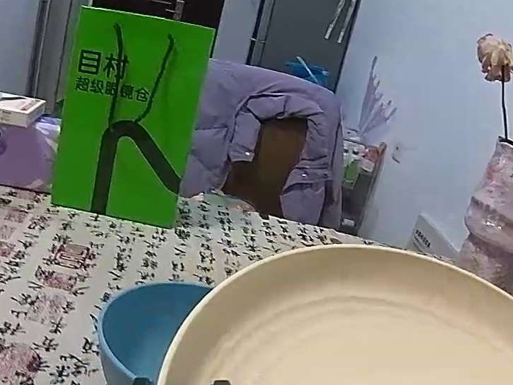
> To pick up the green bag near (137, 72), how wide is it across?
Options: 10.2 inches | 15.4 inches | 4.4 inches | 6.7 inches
6.7 inches
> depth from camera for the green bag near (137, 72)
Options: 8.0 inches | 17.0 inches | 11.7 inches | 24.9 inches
24.9 inches
